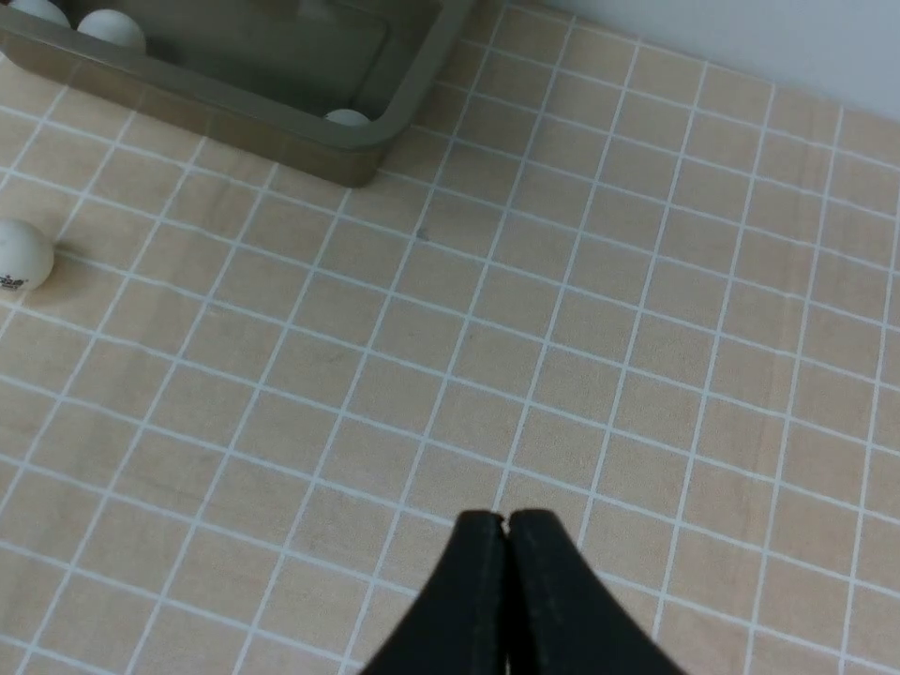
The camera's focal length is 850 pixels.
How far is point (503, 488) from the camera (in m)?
0.46
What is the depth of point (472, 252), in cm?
51.4
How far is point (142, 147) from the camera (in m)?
0.52
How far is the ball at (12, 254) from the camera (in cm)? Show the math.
Real span ≈ 3.8 cm
Edges: (12, 219), (12, 291)
Span in the image = 291 - 219 = 72 px
Distance = focal length · real span / span in the image = 850 · 3.8 / 72 = 44.9 cm
